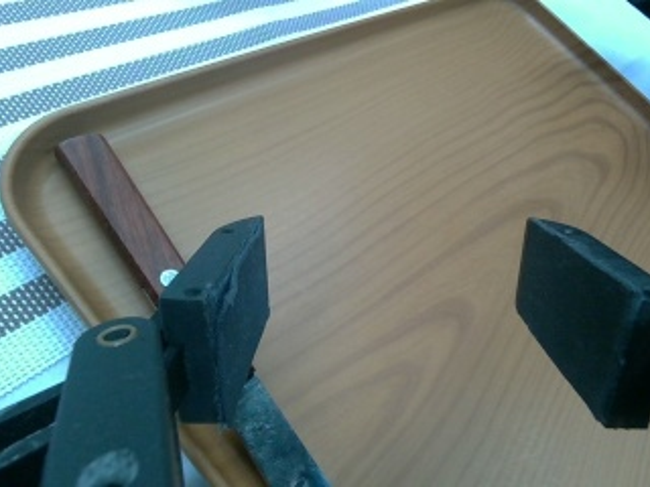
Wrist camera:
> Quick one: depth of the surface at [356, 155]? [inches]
Somewhere near 8.0 in.
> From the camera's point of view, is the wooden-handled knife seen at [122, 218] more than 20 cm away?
no
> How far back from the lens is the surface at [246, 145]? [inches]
Somewhere near 7.3 in.
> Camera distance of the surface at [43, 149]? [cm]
Depth: 14.9 cm.
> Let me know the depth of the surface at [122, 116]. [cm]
The surface at [122, 116] sits about 16.7 cm away.
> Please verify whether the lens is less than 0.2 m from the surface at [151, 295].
yes
